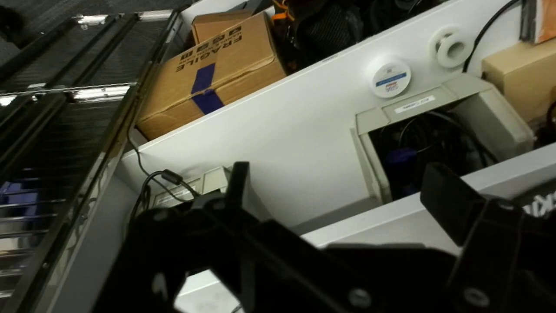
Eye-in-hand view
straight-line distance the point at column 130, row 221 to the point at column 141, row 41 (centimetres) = 69
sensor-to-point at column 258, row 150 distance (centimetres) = 60
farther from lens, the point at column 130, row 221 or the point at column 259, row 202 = point at column 259, row 202
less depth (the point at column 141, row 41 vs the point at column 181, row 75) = point at column 181, row 75
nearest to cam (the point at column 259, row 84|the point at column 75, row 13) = point at column 259, row 84
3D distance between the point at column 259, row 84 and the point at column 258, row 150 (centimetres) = 14
